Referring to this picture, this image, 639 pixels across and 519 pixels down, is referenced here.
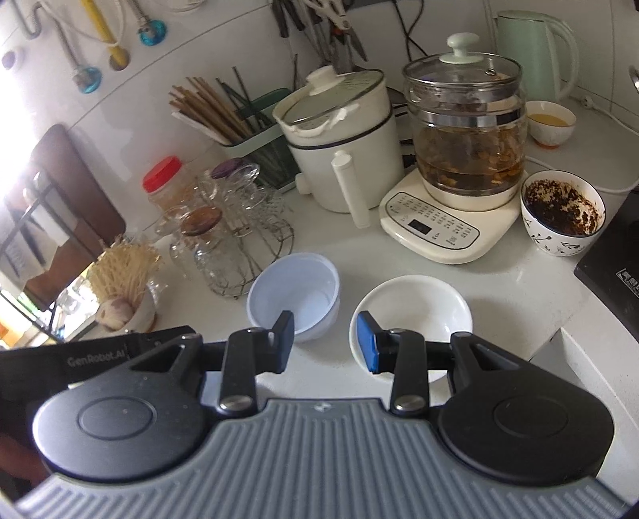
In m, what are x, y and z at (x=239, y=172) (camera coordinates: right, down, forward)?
(-0.125, -0.105, 0.410)

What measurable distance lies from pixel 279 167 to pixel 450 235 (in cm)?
34.3

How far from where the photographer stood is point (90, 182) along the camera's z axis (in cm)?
44.9

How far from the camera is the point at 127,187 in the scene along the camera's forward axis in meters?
0.530

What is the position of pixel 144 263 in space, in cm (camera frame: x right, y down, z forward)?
(-29.3, 3.2, 41.5)

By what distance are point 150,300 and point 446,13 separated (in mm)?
937

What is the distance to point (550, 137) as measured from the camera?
0.386 metres

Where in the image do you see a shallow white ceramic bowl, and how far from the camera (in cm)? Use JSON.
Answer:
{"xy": [415, 315], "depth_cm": 31.3}

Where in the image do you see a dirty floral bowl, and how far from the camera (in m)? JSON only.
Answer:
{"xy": [563, 212], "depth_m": 0.309}

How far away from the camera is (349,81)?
364 mm

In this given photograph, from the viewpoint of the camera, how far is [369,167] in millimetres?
399

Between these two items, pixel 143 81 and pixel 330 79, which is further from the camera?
pixel 143 81

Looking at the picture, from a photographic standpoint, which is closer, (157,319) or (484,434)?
(484,434)

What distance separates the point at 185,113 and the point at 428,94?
1.257 ft

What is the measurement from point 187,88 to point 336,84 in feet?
1.029

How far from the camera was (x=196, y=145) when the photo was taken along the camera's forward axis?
21.49 inches

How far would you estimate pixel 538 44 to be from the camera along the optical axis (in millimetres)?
360

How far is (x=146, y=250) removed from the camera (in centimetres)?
44.0

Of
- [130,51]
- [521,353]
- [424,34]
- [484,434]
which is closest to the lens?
[484,434]

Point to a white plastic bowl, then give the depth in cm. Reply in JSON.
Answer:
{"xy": [294, 300], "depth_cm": 38.9}
